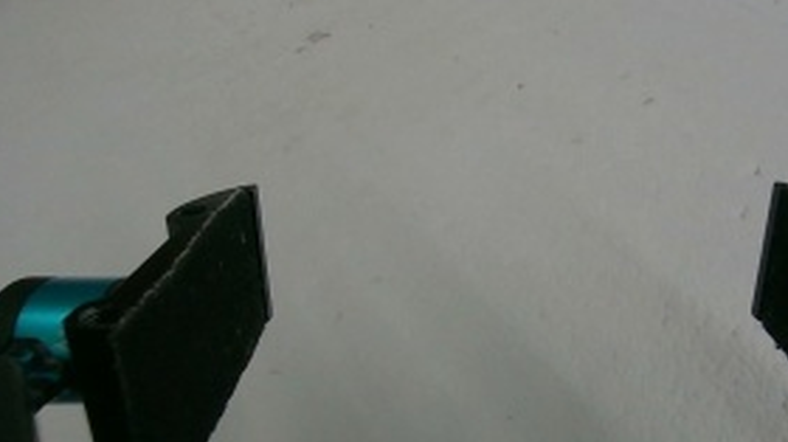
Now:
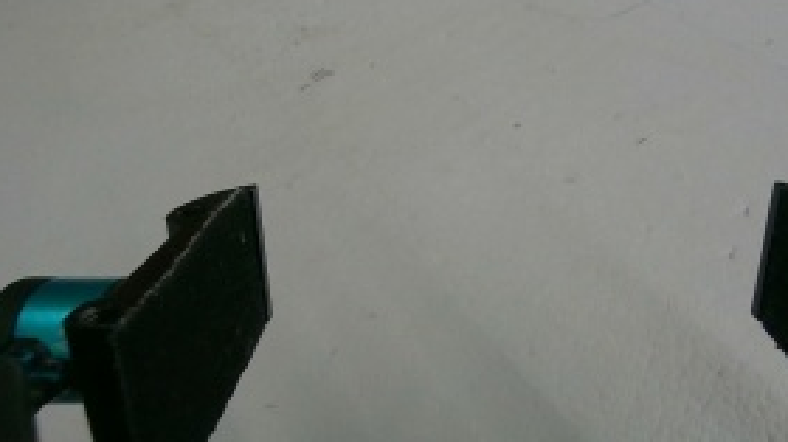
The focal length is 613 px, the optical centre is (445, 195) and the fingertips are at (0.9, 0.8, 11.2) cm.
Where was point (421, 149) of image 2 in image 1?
[423, 111]
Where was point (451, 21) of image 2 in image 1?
out of view
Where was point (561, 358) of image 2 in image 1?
[572, 319]
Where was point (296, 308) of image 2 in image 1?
[298, 271]
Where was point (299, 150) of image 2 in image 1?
[297, 113]
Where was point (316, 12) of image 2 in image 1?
out of view
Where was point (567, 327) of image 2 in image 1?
[577, 289]
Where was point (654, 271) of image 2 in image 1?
[664, 232]
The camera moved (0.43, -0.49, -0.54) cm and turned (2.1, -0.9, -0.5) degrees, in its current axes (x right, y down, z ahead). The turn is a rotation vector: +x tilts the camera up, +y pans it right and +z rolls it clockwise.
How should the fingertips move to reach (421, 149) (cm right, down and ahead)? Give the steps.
Same point in image 1: (423, 111)
Lens distortion: small
With the camera's turn undone = (423, 111) rotated by (-2.1, 0.9, 0.5) degrees = (433, 134)
Shift in y = 134 - 149 = -15 px
Pixels from centre = 134 - 195 = -61 px
Depth = (focal length * move down - pixels from centre * move ahead) / shift = (613 * (-0.49) - (-61) * (-0.54)) / (-15) = (-300.37 - 32.94) / (-15) = -333.31 / (-15) = 22.2 cm
Right of the camera = (x - centre x) * depth / focal length = (421 - 445) * 22.2 / 613 = -0.9 cm
Down from the camera = (y - centre y) * depth / focal length = (149 - 195) * 22.2 / 613 = -1.7 cm
Offset = (right, down, depth) - fingertips = (-0.9, -1.7, 22.2) - (0.9, 0.8, 11.2) = (-1.8, -2.5, 11.0) cm
Between the fingers? no
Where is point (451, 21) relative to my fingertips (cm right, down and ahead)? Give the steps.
Same point in image 1: out of view, so can't triangulate
Depth ~ 27.1 cm
Right of the camera = (x - centre x) * depth / focal length = (451 - 445) * 27.1 / 613 = 0.3 cm
Down from the camera = (y - centre y) * depth / focal length = (21 - 195) * 27.1 / 613 = -7.7 cm
Offset = (right, down, depth) - fingertips = (0.3, -7.7, 27.1) - (0.9, 0.8, 11.2) = (-0.6, -8.5, 15.9) cm
Between the fingers? no
